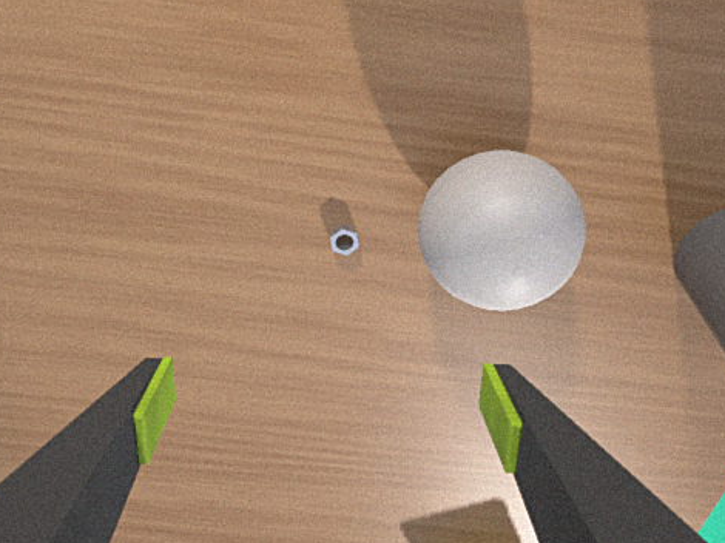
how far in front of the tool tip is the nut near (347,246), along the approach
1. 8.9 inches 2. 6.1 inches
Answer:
2
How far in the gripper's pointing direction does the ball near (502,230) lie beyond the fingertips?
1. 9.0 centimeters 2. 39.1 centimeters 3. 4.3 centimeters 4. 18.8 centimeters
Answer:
1
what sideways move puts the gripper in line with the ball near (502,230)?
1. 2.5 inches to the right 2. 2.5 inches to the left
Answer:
1
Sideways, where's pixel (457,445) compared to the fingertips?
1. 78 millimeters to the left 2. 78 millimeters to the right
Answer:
2
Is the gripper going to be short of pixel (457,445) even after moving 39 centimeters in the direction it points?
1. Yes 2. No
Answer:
2
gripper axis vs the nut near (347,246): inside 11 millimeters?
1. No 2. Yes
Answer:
1
